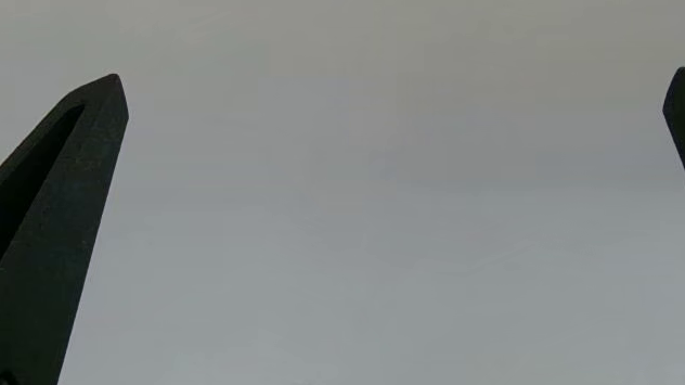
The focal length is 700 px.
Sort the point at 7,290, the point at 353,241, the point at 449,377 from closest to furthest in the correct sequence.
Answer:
the point at 7,290 < the point at 449,377 < the point at 353,241

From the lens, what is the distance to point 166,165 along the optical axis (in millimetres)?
358

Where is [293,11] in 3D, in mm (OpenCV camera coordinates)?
(-32, -117, 445)

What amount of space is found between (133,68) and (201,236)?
0.131m

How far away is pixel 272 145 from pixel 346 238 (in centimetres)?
7.0

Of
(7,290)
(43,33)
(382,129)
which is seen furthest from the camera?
(43,33)

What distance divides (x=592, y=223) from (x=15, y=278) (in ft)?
1.016

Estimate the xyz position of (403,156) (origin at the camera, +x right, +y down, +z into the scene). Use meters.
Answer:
(0.032, -0.019, 0.370)

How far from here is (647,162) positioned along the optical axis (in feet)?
1.228

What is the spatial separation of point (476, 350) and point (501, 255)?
5.2 cm

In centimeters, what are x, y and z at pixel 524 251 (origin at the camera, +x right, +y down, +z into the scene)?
(8.5, 2.7, 33.5)

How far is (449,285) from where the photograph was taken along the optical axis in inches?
12.64

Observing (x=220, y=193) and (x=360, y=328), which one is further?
(x=220, y=193)

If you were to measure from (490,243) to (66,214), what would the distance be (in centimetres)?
26.5

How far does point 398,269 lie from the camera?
0.325 meters

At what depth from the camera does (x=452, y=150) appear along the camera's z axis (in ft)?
1.225

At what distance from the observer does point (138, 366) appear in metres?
0.290

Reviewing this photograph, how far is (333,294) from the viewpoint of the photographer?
31.5 centimetres

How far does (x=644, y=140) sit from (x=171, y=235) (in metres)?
0.256

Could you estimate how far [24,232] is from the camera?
0.086 metres

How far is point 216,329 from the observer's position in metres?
0.302

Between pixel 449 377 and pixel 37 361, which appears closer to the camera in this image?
pixel 37 361

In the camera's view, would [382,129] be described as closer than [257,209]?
No
